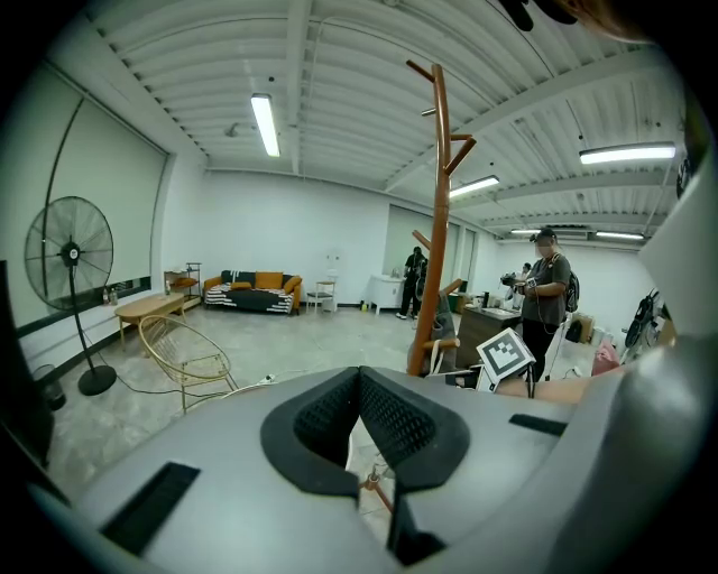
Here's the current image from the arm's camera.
[request] Which one is closer up, the spot at pixel x=356, y=223 or the spot at pixel x=456, y=270?
[reply] spot at pixel x=356, y=223
[request] Depth order question: does the spot at pixel x=395, y=299 come after the spot at pixel x=281, y=225 going away from the camera?
[reply] yes
[request] What's the range from the camera to the spot at pixel x=334, y=325? I need it in meters.
[reply] 3.26
[request] What's the distance to the spot at pixel x=297, y=247 from the camera position? I need it in meters.
[reply] 3.94
[request] Camera-to-spot at pixel x=325, y=160 range? I need it in meters.
[reply] 3.27
[request] Now find how far the spot at pixel x=334, y=325 is from the spot at pixel x=325, y=160. I need it in meters.
[reply] 3.62
[request] Tell me the distance between the spot at pixel x=356, y=223 and the spot at pixel x=395, y=299. I need it in meters.
[reply] 2.26
